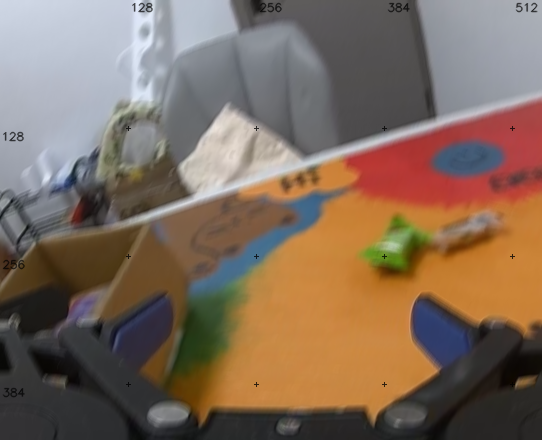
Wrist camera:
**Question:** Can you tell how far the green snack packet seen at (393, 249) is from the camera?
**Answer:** 33.0 cm.

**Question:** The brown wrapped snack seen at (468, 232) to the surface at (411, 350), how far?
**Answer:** 12.4 cm.

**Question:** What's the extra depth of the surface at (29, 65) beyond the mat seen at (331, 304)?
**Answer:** 139.5 cm.

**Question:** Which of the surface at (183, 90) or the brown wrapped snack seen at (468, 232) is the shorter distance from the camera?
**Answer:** The brown wrapped snack seen at (468, 232).

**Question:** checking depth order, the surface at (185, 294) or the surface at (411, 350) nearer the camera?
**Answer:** The surface at (411, 350).

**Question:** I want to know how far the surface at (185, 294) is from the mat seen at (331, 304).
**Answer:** 12.8 cm.

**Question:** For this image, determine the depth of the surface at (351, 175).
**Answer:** 50.9 cm.

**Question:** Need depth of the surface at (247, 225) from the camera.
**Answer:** 48.5 cm.

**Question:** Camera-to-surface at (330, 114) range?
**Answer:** 96.1 cm.

